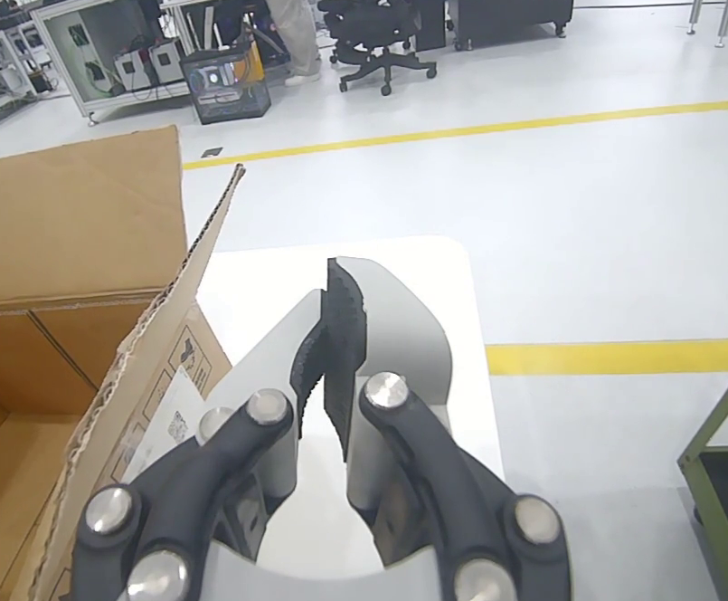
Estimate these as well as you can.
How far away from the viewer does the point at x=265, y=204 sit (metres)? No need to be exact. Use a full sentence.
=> From where the picture was taken, the point at x=265, y=204 is about 1.99 metres away.
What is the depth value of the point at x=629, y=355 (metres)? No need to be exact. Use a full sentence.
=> The distance between the lens and the point at x=629, y=355 is 1.17 metres.
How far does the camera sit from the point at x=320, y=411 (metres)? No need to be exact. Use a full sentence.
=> The distance between the lens and the point at x=320, y=411 is 0.41 metres.
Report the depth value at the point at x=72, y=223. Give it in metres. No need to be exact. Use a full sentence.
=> Measured from the camera, the point at x=72, y=223 is 0.31 metres away.
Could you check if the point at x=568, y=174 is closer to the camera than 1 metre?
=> No.
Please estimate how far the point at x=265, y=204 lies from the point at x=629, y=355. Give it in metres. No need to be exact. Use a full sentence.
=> The point at x=265, y=204 and the point at x=629, y=355 sit about 1.54 metres from each other.
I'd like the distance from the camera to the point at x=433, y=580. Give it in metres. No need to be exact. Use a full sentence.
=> In this image, the depth of the point at x=433, y=580 is roughly 0.06 metres.
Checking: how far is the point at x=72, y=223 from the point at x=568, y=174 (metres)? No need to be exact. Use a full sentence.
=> In the real scene, the point at x=72, y=223 and the point at x=568, y=174 are separated by 1.94 metres, point to point.
